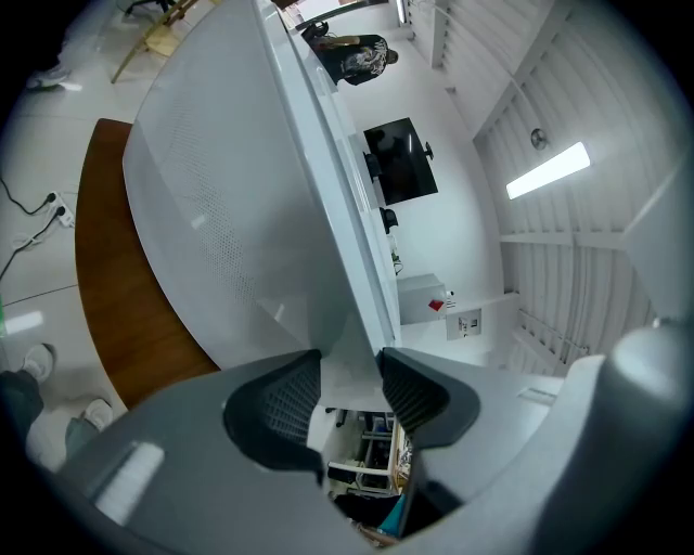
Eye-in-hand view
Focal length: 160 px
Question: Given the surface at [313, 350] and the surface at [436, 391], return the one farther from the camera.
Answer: The surface at [313, 350]

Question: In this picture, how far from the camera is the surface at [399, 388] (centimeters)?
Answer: 7.5 cm

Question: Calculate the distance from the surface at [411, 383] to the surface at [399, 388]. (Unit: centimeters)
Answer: 1.4 cm

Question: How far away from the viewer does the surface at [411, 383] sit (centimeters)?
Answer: 6.6 cm

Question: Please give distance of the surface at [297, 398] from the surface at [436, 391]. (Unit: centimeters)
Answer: 6.6 cm

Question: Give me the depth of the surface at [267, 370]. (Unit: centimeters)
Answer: 6.2 cm

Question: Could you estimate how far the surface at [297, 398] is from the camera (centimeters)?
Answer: 6.9 cm

